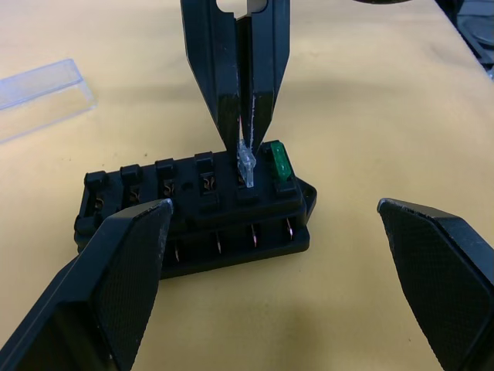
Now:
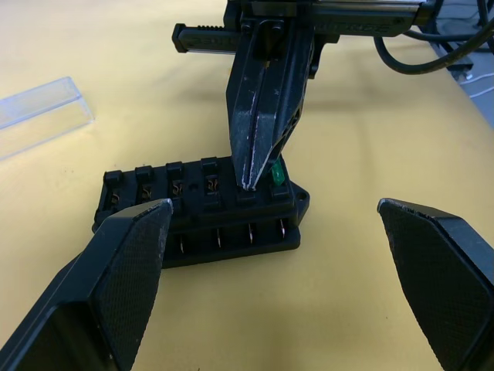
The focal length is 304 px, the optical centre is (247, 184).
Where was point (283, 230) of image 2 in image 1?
[291, 231]
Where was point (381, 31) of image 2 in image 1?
moved
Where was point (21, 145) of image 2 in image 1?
[19, 129]
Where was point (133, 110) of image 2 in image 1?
[137, 97]
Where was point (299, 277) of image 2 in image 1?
[309, 284]
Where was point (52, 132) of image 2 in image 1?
[51, 117]
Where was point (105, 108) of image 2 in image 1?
[107, 94]
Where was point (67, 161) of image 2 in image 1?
[65, 148]
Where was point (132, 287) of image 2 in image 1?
on the gripper
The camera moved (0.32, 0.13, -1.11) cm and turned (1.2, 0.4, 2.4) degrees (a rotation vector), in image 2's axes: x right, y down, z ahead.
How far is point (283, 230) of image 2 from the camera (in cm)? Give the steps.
In image 1: (291, 231)
Lens distortion: small
Without the rotation = (291, 231) rotated by (-1.2, -0.4, -2.4) degrees = (291, 236)
Disparity in x = 291 − 283 = 8 px, too small to triangulate
Estimated depth ≈ 13.8 cm
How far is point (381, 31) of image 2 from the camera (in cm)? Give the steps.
In image 1: it moved, so can't triangulate
Estimated depth ≈ 14.1 cm
